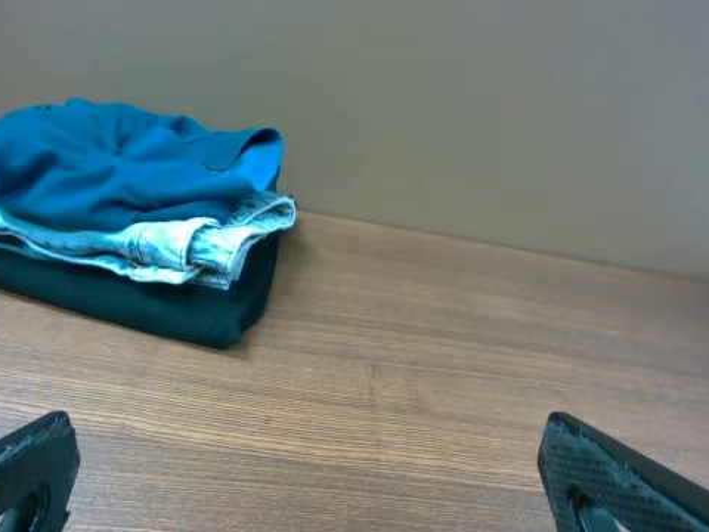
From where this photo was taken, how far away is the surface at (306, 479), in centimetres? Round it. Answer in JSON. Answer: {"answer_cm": 28}
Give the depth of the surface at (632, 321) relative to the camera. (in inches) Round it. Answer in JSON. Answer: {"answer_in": 22}
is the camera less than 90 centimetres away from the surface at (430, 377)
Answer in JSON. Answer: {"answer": true}
